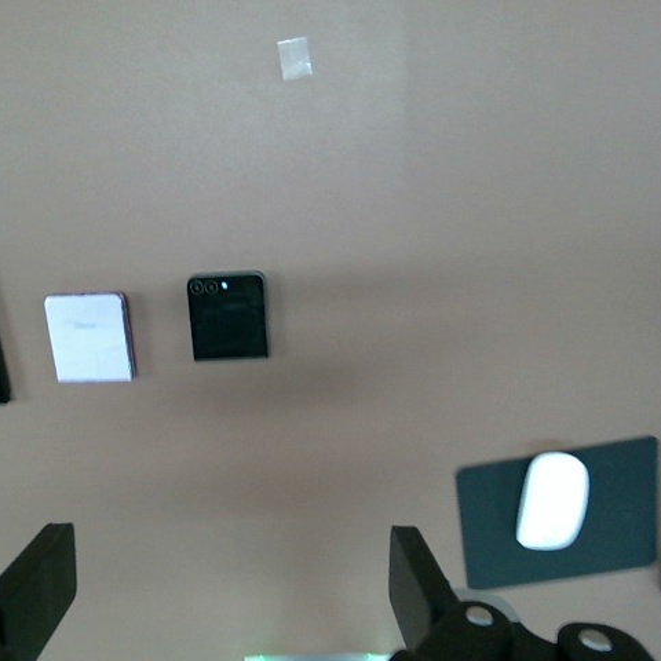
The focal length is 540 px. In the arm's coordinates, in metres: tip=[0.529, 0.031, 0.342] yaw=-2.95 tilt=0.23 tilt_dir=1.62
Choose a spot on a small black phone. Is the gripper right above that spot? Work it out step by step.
Small black phone: pixel (229, 314)
Spot straight below the gripper: (268, 283)
Error right in the picture: about -0.037 m
Error up in the picture: about -0.027 m
Picture right, in the arm's axes = (cos(yaw), sin(yaw)) = (cos(-2.95), sin(-2.95)) = (-0.982, -0.190)
Picture up, in the arm's axes = (-sin(yaw), cos(yaw)) = (0.190, -0.982)
Move = error right * picture right + error up * picture up = -0.037 * (-0.982, -0.190) + (-0.027) * (0.190, -0.982) = (0.031, 0.034) m
Target = tip + move = (0.529, 0.031) + (0.031, 0.034) = (0.560, 0.065) m
Length of the move = sqrt(0.031^2 + 0.034^2) = 0.046 m
Lined up (within 0.02 m)? 0.046 >= 0.02, so no
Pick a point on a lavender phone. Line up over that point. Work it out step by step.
Lavender phone: pixel (91, 338)
Spot straight below the gripper: (268, 283)
Error right in the picture: about -0.168 m
Error up in the picture: about -0.047 m
Picture right, in the arm's axes = (cos(yaw), sin(yaw)) = (cos(-2.95), sin(-2.95)) = (-0.982, -0.190)
Picture up, in the arm's axes = (-sin(yaw), cos(yaw)) = (0.190, -0.982)
Move = error right * picture right + error up * picture up = -0.168 * (-0.982, -0.190) + (-0.047) * (0.190, -0.982) = (0.156, 0.078) m
Target = tip + move = (0.529, 0.031) + (0.156, 0.078) = (0.685, 0.109) m
Length of the move = sqrt(0.156^2 + 0.078^2) = 0.174 m
Lined up already (within 0.02 m)? 0.174 >= 0.02, so no
